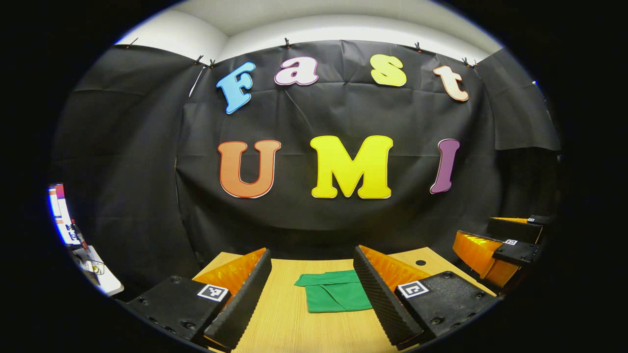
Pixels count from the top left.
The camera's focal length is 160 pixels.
Prompt: Locate a folded green shirt and estimate the distance from the camera (inches).
Response: 336,291, 14.9 inches

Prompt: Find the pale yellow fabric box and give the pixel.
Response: no pale yellow fabric box visible

